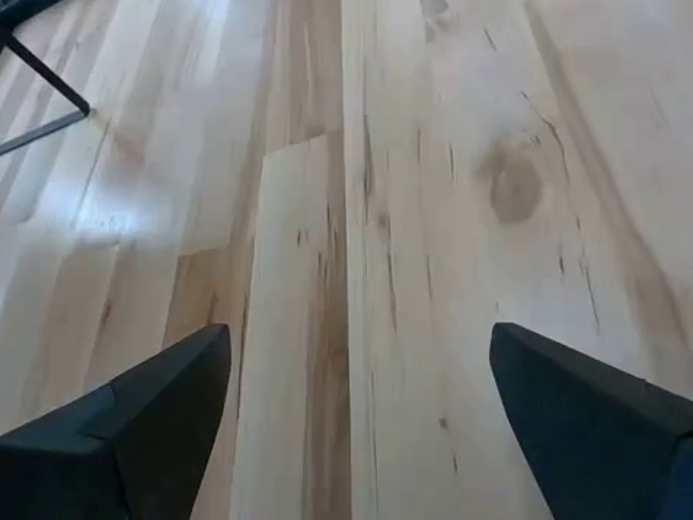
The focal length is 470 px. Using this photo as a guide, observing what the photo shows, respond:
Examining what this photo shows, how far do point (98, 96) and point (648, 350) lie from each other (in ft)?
1.25

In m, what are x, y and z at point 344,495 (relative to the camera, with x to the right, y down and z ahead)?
(-0.001, 0.072, 0.143)

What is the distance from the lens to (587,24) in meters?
0.20

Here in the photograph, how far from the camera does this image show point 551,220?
162 millimetres

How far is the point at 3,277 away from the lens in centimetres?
27.9

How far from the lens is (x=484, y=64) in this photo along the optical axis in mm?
209

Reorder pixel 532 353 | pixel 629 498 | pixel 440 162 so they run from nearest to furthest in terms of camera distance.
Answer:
pixel 629 498
pixel 532 353
pixel 440 162

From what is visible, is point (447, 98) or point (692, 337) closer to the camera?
point (692, 337)

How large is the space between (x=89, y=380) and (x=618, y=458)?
0.21 m

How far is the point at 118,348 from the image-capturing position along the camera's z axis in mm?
211

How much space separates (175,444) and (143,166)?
23.9 cm

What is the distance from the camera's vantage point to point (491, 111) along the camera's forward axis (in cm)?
19.5

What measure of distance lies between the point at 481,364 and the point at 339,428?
0.05 metres

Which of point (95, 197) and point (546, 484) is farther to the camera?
point (95, 197)

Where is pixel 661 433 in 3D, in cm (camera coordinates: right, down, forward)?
(4.1, 2.2, 6.2)

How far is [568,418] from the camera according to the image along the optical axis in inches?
3.17

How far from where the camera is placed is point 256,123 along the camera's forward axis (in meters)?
0.25

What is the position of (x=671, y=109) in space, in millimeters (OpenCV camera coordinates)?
(110, -51, 164)

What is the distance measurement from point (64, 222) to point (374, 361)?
8.95 inches

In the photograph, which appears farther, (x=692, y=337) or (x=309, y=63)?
(x=309, y=63)

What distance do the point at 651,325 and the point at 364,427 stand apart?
0.290ft

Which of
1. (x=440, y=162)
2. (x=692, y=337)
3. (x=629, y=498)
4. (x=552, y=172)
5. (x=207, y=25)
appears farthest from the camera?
(x=207, y=25)

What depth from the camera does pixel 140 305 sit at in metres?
0.22
